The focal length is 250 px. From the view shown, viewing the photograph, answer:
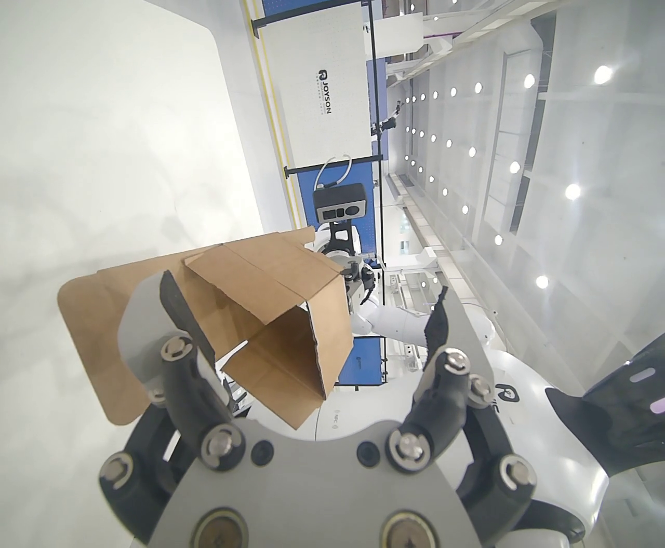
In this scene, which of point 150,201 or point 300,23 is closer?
point 150,201

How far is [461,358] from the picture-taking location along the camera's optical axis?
0.264 ft

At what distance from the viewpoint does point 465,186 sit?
17.952 feet

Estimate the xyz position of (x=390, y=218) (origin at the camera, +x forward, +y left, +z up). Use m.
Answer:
(6.637, -1.940, 1.606)

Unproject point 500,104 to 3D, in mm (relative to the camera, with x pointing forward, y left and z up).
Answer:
(4156, -3238, 3099)

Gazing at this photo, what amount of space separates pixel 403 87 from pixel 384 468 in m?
8.01

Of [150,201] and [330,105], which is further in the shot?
[330,105]

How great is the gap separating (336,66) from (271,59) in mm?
691

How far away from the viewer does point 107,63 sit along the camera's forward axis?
0.926 feet

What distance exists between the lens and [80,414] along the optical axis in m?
0.24

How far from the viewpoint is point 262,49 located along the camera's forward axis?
246.8cm

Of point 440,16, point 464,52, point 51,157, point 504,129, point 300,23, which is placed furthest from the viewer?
point 464,52

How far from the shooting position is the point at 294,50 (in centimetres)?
241.5

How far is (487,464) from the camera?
62 millimetres

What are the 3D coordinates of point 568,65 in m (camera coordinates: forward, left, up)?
(2.865, -3.330, 2.845)

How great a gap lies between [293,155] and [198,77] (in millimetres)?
2753

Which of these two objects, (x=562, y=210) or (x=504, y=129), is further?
(x=504, y=129)

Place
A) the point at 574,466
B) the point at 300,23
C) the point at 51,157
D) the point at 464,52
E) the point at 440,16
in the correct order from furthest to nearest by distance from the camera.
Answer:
1. the point at 464,52
2. the point at 440,16
3. the point at 300,23
4. the point at 574,466
5. the point at 51,157

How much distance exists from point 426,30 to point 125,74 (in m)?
5.59

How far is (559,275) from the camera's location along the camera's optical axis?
3.43 meters

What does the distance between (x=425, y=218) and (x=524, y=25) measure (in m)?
4.25

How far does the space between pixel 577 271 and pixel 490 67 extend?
3895mm

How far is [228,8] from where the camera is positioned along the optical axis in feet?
6.12
